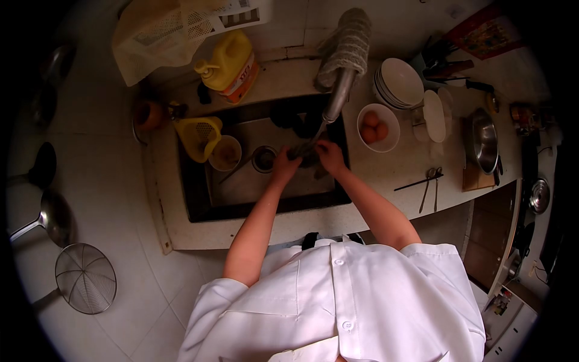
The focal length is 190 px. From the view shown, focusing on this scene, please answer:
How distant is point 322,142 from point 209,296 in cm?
44.7

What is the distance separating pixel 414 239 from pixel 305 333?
252 millimetres

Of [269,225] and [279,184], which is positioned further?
[279,184]

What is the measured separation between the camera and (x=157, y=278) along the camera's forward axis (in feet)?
1.530

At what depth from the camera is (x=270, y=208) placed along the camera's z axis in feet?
1.354

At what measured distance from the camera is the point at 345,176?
16.62 inches

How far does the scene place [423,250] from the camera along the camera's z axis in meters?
0.234

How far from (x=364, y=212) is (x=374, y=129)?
0.257 metres

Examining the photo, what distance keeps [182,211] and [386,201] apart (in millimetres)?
603

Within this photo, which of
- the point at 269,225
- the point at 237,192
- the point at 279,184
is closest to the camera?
the point at 269,225

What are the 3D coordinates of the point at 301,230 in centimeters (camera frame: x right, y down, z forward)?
(4.6, 13.2, 55.9)

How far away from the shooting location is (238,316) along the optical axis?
174 mm

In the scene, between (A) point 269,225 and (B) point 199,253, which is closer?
(A) point 269,225

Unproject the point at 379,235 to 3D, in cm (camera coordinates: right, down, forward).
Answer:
(18.4, 9.7, 32.9)

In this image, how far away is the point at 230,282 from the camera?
260mm

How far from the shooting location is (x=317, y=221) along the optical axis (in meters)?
0.555

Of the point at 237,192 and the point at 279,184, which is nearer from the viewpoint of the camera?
the point at 279,184

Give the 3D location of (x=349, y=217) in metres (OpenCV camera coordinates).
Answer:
(0.199, 0.096, 0.554)

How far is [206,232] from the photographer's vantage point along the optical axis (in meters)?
0.568

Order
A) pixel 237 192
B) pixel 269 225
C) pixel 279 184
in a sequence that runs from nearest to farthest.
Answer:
pixel 269 225
pixel 279 184
pixel 237 192

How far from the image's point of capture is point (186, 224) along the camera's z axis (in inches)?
22.28

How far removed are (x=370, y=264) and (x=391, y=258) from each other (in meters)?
0.038

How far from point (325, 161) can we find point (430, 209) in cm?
48.4
